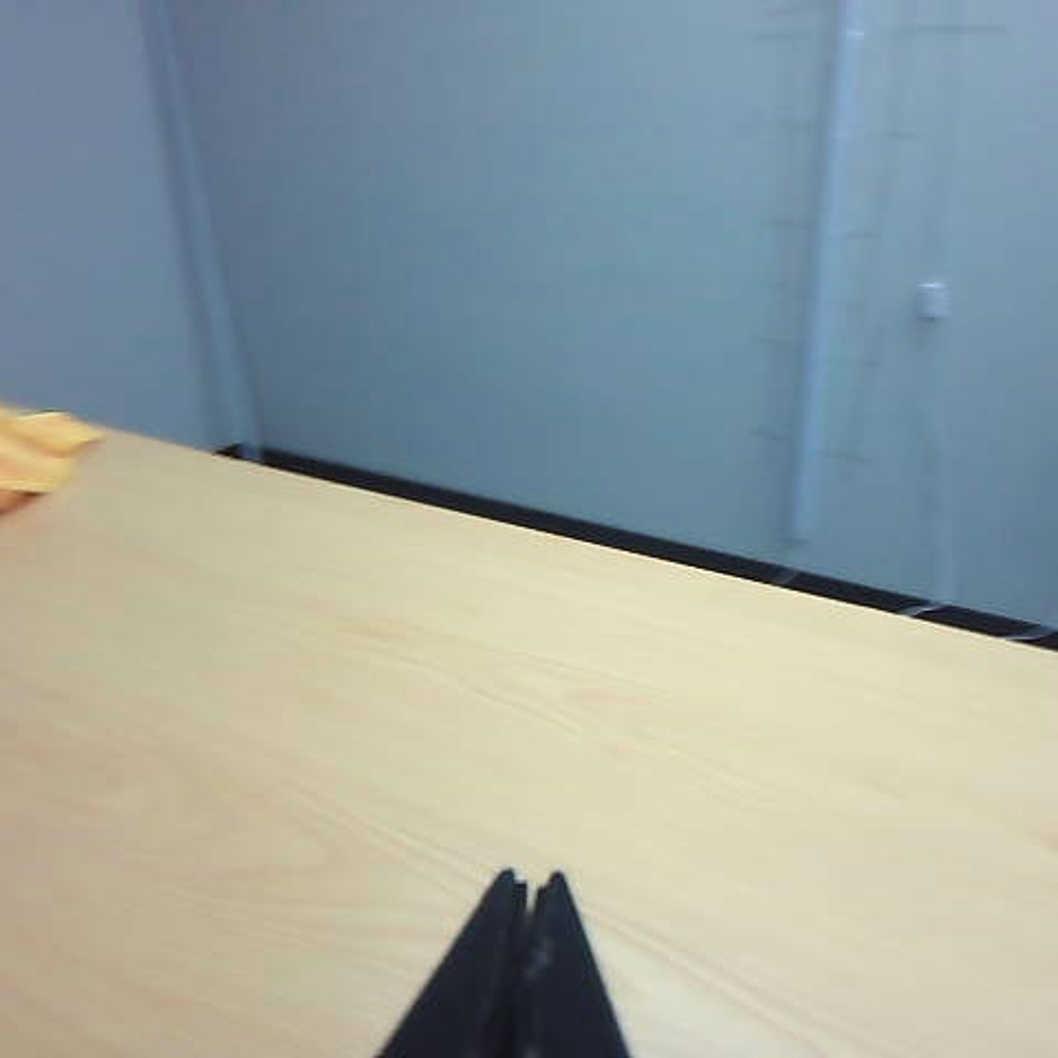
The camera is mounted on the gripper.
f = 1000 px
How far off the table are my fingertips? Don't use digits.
thirty-three centimetres

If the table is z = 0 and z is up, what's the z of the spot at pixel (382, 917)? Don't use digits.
zero centimetres

